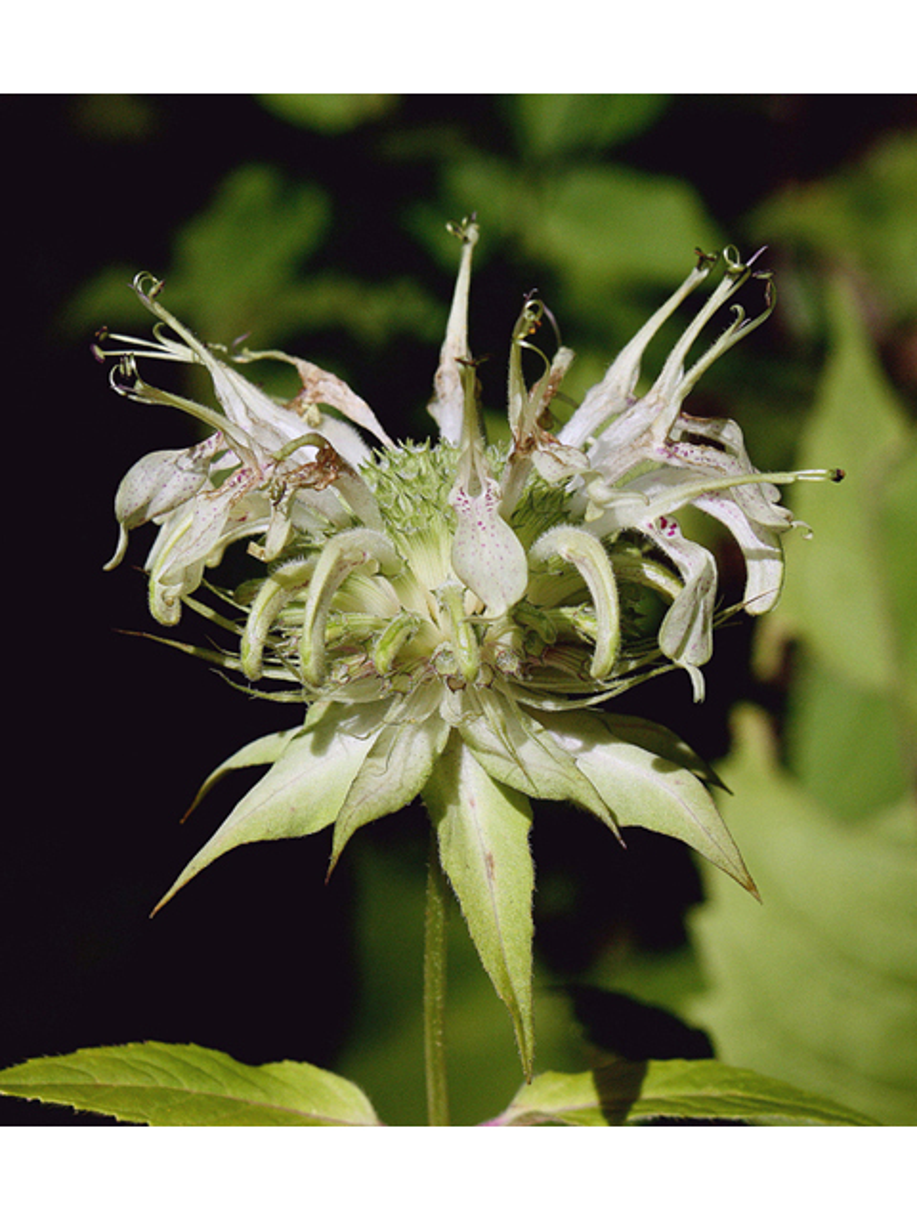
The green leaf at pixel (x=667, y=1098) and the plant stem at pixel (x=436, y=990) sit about 2.0 cm from each other.
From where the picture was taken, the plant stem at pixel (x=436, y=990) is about 12.6 cm away.
